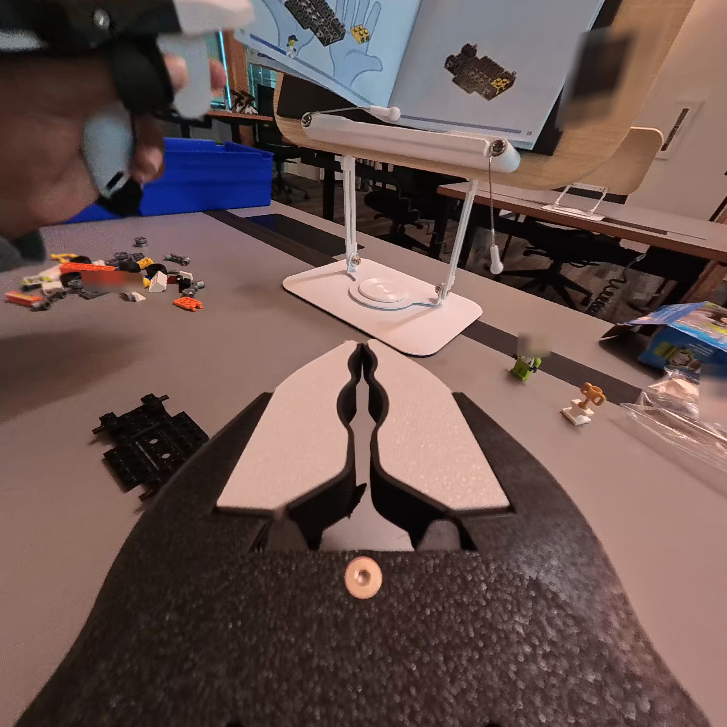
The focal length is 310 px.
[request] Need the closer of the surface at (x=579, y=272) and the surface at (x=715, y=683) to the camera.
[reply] the surface at (x=715, y=683)
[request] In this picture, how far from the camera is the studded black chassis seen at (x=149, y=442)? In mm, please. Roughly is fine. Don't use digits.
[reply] one hundred ninety-four millimetres
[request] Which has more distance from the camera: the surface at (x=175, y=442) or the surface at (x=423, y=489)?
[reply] the surface at (x=175, y=442)
